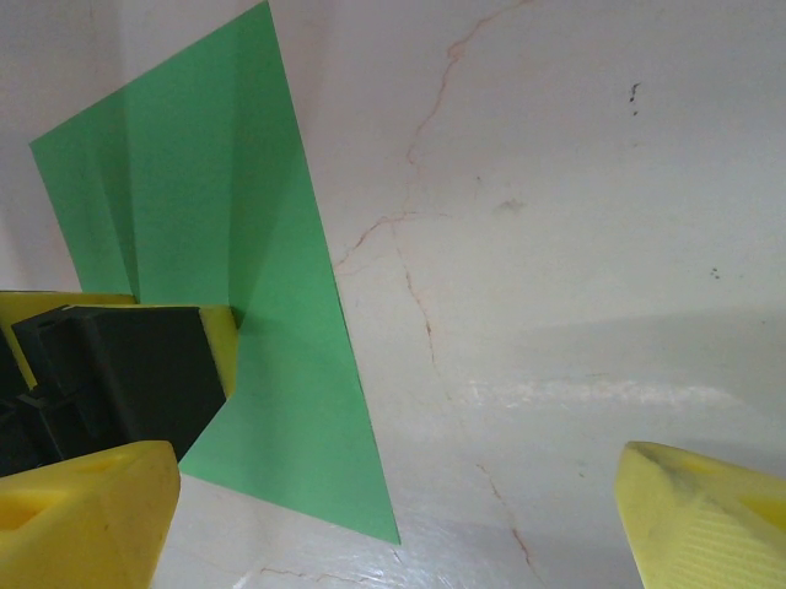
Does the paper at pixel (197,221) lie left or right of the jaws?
Left.
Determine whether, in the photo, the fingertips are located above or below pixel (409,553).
Above.
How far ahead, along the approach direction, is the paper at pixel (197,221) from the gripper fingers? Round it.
0.12m.
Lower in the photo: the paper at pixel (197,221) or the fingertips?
The fingertips.
